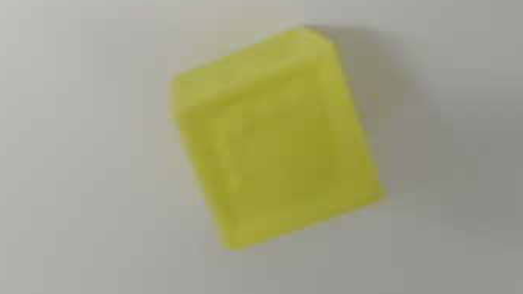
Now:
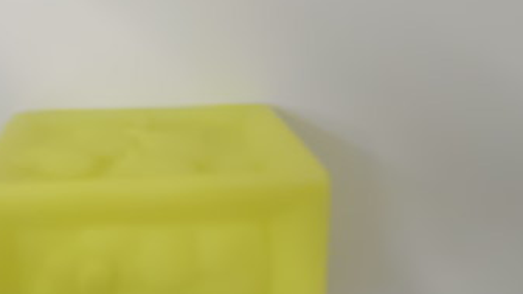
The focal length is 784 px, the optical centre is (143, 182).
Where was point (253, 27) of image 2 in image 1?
out of view
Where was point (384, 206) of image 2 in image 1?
[385, 58]
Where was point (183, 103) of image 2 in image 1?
[257, 41]
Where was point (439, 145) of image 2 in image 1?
[403, 14]
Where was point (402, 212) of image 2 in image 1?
[396, 58]
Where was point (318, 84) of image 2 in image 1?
[325, 6]
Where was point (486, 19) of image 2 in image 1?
out of view
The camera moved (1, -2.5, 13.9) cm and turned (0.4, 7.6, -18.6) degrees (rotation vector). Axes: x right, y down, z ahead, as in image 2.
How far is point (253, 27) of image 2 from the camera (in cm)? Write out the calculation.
In image 1: out of view, so can't triangulate
Estimated depth ≈ 15.8 cm
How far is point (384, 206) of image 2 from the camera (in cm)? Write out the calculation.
In image 1: (385, 58)
Lens distortion: small
Without the rotation = (385, 58) rotated by (-0.4, -7.6, 18.6) degrees = (301, 132)
Disparity in x = 301 - 384 = -83 px
Pixels from centre = 301 - 143 = 158 px
Depth = (focal length * move right - pixels from centre * move ahead) / disparity = (784 * 1 - 158 * 13.9) / (-83) = (784 - 2196.2) / (-83) = -1412.2 / (-83) = 17.0 cm
